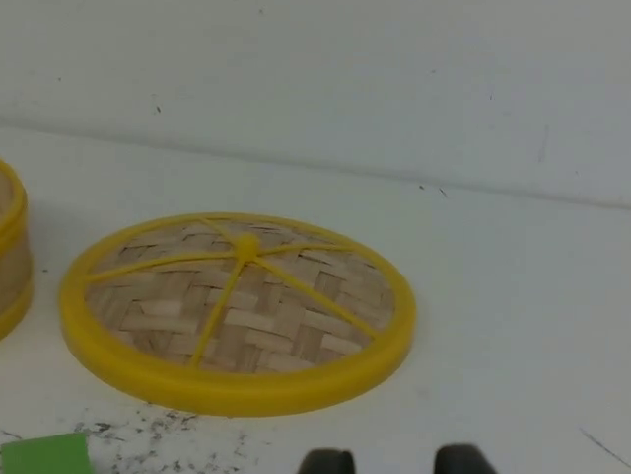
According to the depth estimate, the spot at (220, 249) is 57.7 cm from the camera.
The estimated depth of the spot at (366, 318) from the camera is 54.4 cm.
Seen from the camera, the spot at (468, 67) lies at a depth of 76.6 cm.
